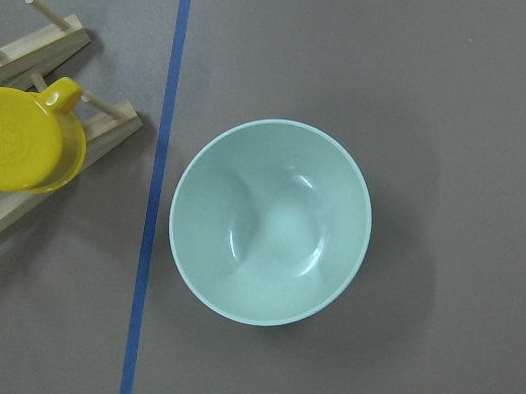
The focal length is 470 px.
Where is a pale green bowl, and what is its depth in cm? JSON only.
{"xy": [272, 214], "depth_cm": 35.8}
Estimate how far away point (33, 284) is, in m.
0.395
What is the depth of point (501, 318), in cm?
32.0
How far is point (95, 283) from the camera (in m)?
0.384
